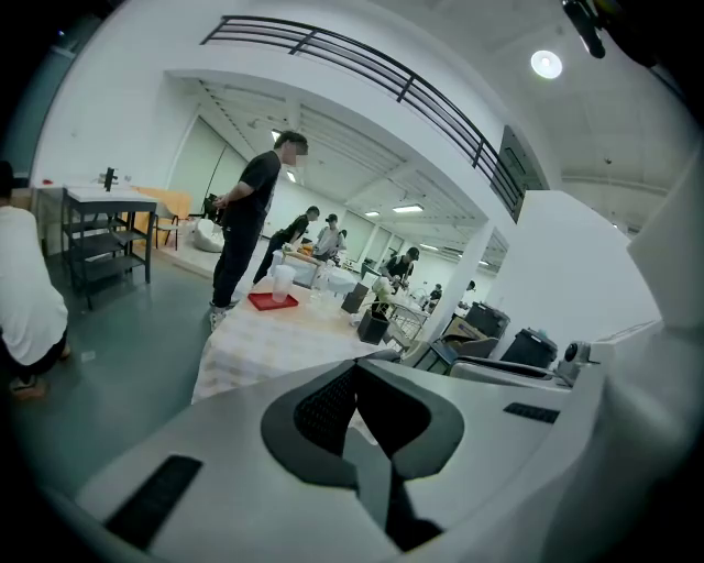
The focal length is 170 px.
Query: Depth to the cup near x=283, y=283, please. Write numbers in words.
Result: Sixty-seven centimetres
Query: Work out how far pixel x=248, y=173 is from the camera's viewpoint. Write numbers in words.
Result: Eighty-seven centimetres
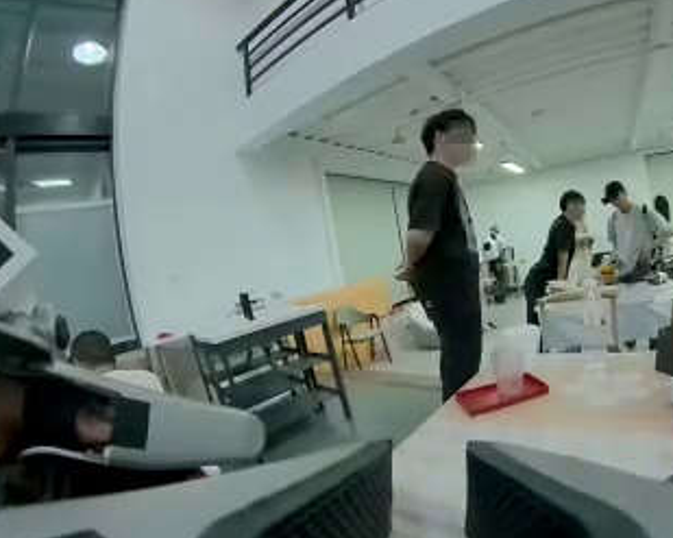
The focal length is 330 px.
Query: Depth to pixel x=417, y=471, please. Write numbers in words.
Result: Forty-eight centimetres
Query: Work out how far the tray near x=504, y=393 is from the camera's viewpoint. Write numbers in words.
Result: Sixty-four centimetres
